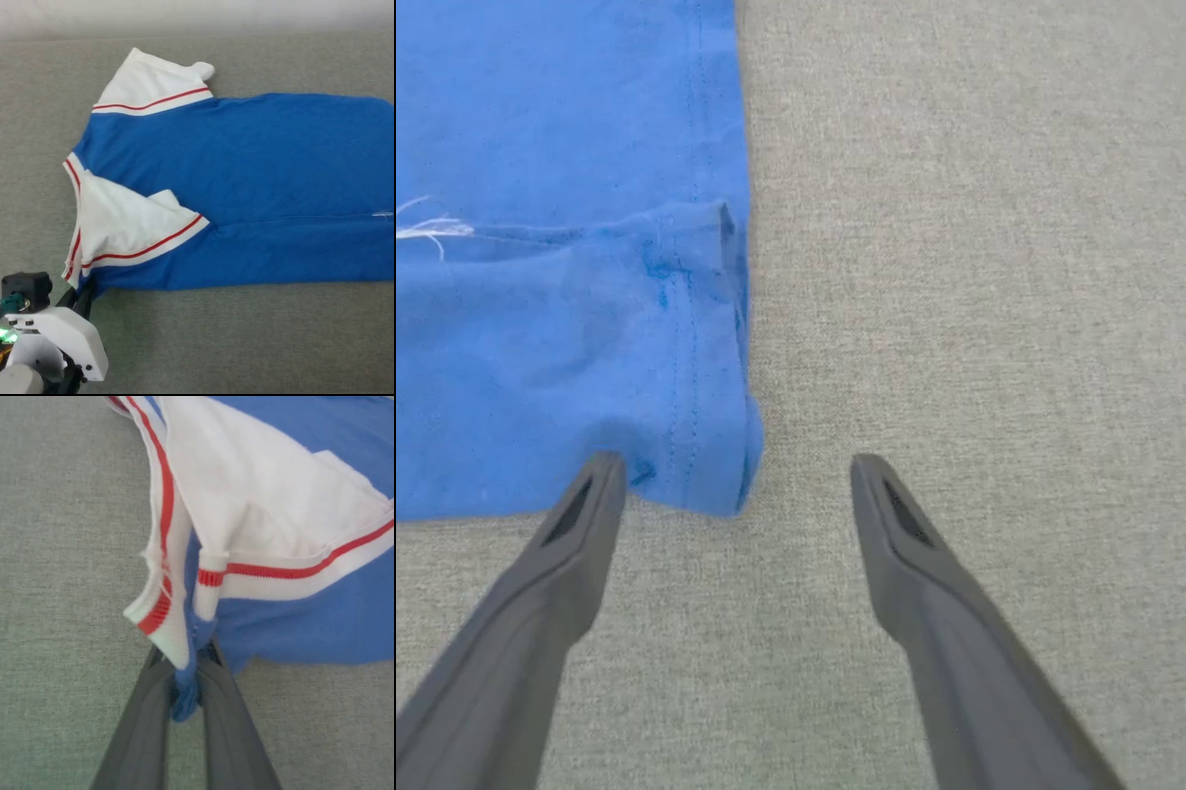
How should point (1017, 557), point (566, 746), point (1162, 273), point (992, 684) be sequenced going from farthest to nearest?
point (1162, 273) > point (1017, 557) > point (566, 746) > point (992, 684)

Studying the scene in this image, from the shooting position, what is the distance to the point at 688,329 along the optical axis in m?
0.154

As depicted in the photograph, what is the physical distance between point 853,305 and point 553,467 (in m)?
0.099

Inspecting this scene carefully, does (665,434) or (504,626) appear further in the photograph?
(665,434)

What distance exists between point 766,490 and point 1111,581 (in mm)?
99

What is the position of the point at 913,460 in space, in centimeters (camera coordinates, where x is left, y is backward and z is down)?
(-3.4, -16.4, 1.9)

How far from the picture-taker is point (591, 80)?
196mm

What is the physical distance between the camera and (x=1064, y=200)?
206mm

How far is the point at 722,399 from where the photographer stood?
0.144 meters

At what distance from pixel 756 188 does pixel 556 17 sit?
0.361 ft

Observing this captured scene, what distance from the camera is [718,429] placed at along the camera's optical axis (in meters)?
0.140

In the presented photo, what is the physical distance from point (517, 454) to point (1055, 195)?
7.70 inches

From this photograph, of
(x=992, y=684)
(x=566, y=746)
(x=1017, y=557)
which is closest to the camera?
(x=992, y=684)

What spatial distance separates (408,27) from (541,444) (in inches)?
7.03

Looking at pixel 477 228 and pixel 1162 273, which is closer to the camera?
pixel 477 228

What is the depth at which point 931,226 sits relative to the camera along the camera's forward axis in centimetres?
19.2

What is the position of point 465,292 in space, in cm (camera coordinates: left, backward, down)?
(9.1, -15.0, -2.9)

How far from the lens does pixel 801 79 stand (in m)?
0.210

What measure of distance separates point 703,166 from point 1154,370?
15.7cm

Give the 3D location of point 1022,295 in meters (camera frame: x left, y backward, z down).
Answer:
(-0.073, -0.188, -0.032)

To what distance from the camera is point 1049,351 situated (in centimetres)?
18.3

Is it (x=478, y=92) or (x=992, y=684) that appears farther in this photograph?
(x=478, y=92)

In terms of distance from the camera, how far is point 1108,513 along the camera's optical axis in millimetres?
169
